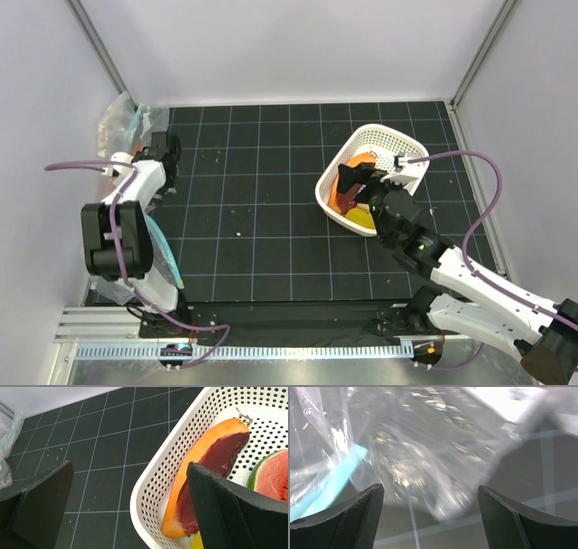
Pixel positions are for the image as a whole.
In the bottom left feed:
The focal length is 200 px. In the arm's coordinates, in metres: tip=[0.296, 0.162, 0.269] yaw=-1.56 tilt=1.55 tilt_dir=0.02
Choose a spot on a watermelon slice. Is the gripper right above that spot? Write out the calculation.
Watermelon slice: pixel (276, 475)
Going straight down, the gripper lands at: (200, 543)
Gap right in the image ≈ 0.134 m
Gap up in the image ≈ 0.071 m
Image right, in the arm's axes = (cos(yaw), sin(yaw)) = (cos(-1.56), sin(-1.56)) = (0.011, -1.000)
Image up, in the arm's axes = (-sin(yaw), cos(yaw)) = (1.000, 0.011)
Move = gap right × image right + gap up × image up = 0.134 × (0.011, -1.000) + 0.071 × (1.000, 0.011) = (0.072, -0.133) m
Target = tip + move = (0.296, 0.162) + (0.072, -0.133) = (0.368, 0.029) m
Length of the move = √(0.072² + (-0.133)²) = 0.151 m
Lined up (within 0.02 m)? 0.151 ≥ 0.02, so no
